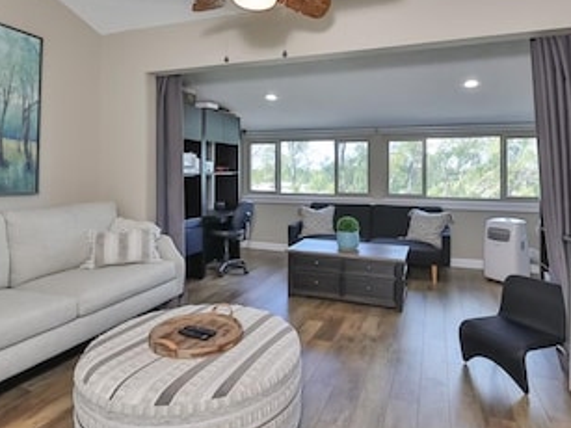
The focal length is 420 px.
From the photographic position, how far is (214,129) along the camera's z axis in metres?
5.66

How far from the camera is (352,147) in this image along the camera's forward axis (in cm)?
657

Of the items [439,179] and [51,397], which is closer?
[51,397]

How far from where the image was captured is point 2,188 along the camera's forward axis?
10.1ft

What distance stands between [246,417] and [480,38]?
2530mm

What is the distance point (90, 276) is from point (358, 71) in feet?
10.4

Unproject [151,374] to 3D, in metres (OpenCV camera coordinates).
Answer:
(-0.55, 0.65, 1.81)

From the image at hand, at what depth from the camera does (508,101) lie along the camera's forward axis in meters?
4.79

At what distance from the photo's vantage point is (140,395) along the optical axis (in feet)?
5.60

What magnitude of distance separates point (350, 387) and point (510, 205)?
4.18 metres

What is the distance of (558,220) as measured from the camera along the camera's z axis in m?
2.61

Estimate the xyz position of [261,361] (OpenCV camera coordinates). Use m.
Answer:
(-0.11, 0.64, 1.95)

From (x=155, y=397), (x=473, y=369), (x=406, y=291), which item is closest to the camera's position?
(x=155, y=397)

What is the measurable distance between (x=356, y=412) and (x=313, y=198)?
467 cm

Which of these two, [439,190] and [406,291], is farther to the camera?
[439,190]

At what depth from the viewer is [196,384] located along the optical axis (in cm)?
177

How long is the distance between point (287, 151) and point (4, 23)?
182 inches

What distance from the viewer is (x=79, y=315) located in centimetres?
267

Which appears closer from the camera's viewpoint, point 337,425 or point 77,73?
point 337,425

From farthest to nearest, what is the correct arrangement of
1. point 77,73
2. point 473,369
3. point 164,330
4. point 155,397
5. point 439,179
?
1. point 439,179
2. point 77,73
3. point 473,369
4. point 164,330
5. point 155,397

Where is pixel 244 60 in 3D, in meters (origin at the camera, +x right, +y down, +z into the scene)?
(-0.33, -1.25, 3.23)

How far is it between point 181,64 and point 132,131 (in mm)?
805

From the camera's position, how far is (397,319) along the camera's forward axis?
149 inches
